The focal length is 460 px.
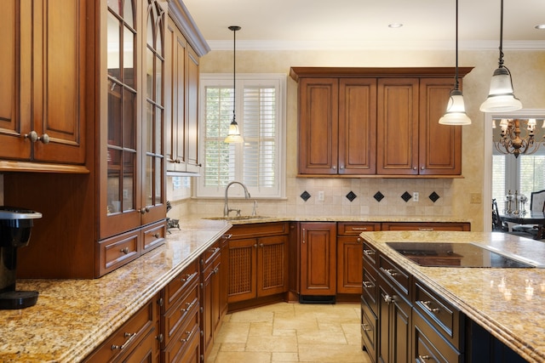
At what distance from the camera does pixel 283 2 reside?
13.3 ft

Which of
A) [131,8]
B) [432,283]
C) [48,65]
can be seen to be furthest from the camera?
[131,8]

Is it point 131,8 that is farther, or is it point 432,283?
point 131,8

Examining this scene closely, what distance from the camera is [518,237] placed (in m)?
3.24

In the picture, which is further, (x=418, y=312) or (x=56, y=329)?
(x=418, y=312)

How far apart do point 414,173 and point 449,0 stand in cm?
172

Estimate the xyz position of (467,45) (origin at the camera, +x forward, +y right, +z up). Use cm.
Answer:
(517, 217, 152)

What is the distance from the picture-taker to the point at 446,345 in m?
1.74

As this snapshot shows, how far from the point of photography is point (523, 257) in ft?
7.77

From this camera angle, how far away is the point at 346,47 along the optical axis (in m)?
5.20

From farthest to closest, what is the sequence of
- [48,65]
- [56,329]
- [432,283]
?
[432,283] → [48,65] → [56,329]

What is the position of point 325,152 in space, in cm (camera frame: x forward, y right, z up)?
(486, 56, 30)

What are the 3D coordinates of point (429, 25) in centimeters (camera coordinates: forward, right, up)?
(462, 157, 156)

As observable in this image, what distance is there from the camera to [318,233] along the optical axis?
4664mm

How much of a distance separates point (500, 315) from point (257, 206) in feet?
12.9

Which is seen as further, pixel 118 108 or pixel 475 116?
pixel 475 116

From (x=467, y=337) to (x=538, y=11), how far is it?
3.81 m

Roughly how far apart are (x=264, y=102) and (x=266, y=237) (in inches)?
62.3

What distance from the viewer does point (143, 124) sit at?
233 centimetres

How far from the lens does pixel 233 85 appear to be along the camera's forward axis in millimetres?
5148

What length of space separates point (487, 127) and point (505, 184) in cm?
512

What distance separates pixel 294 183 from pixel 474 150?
2.07 m

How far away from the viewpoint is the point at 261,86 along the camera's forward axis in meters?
5.19
